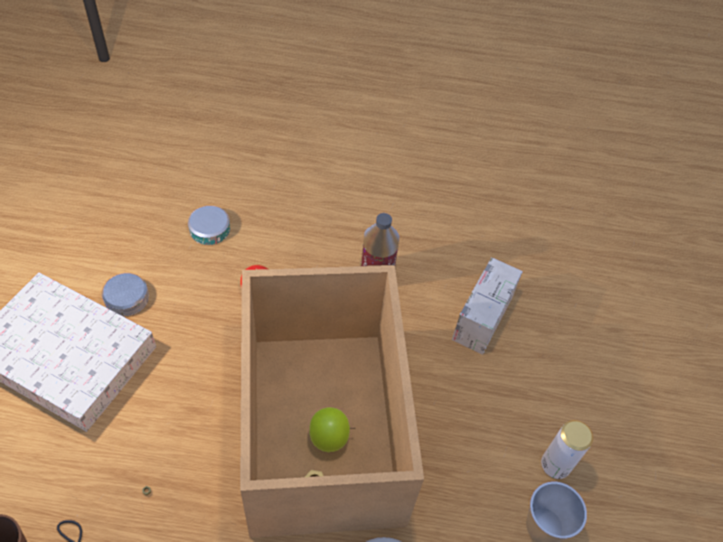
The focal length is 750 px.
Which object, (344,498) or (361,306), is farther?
(361,306)

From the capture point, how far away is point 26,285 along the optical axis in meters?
1.421

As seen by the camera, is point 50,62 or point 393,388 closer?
point 393,388

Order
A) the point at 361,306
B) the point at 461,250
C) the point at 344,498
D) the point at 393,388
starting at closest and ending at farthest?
the point at 344,498 < the point at 393,388 < the point at 361,306 < the point at 461,250

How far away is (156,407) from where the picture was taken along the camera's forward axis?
4.435ft

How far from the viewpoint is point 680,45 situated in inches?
81.81

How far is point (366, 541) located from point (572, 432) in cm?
38.2

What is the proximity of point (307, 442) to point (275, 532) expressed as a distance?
170 millimetres

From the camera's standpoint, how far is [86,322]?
4.536 feet

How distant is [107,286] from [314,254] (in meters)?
0.416

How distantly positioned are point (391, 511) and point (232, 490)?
280mm

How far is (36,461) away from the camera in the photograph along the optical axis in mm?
1281

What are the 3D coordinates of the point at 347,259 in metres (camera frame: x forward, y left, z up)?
(1.573, 0.029, 0.024)

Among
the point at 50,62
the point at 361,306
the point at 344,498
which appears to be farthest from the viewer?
the point at 50,62

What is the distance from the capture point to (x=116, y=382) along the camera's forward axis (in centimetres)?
133.7

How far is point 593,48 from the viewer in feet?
6.713

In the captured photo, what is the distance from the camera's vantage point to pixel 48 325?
137.4cm

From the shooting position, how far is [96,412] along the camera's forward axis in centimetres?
131.7

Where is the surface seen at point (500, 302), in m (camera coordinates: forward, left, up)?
(1.420, -0.262, -0.059)

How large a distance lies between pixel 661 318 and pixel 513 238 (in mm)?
341

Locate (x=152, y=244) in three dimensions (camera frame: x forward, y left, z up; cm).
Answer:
(156.5, 43.5, 5.5)

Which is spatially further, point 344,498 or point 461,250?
point 461,250

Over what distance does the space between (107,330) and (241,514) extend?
418mm
